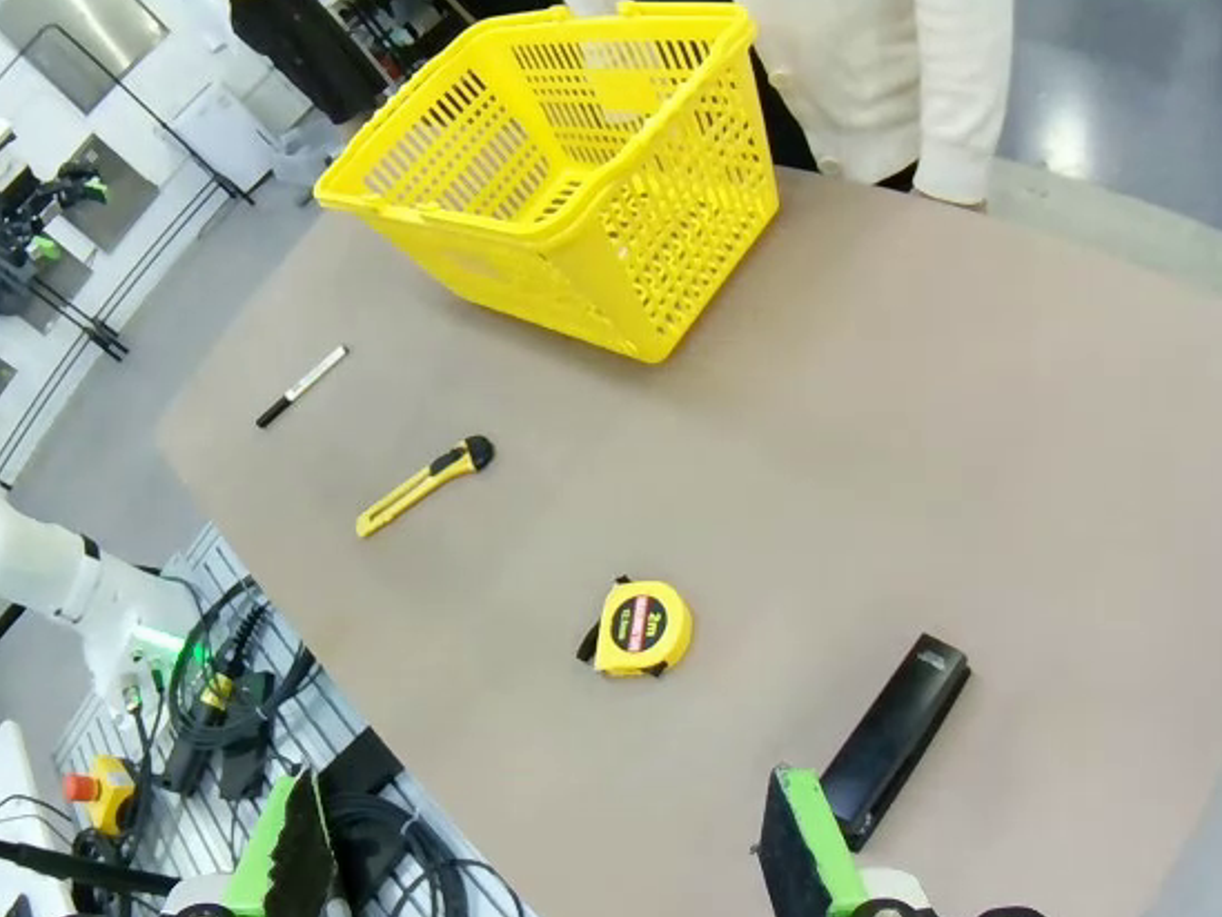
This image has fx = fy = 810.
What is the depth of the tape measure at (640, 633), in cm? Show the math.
Real span ≈ 6.6 cm
Edge pixels: (618, 676), (667, 583)
Span in pixels = √((667 - 618)² + (676 - 583)²) = 105 px
Distance from the camera = focal length × real span / span in pixels = 810 × 6.6 / 105 = 50.9 cm
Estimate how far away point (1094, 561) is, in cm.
38.6
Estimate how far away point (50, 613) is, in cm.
86.2
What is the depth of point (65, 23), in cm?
305.2
